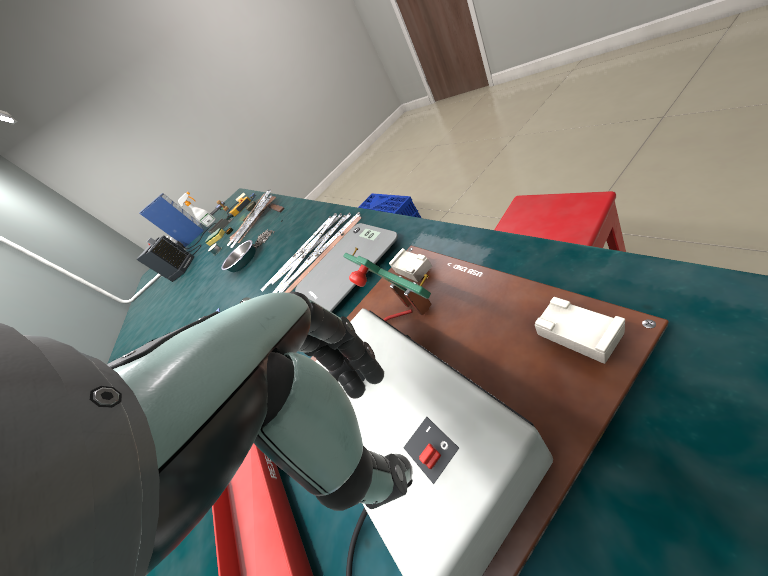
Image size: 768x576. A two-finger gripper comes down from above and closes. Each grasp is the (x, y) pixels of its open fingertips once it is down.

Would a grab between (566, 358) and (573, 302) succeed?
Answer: Yes

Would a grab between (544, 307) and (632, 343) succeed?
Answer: Yes

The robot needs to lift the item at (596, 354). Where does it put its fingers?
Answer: [[561, 355], [593, 308]]

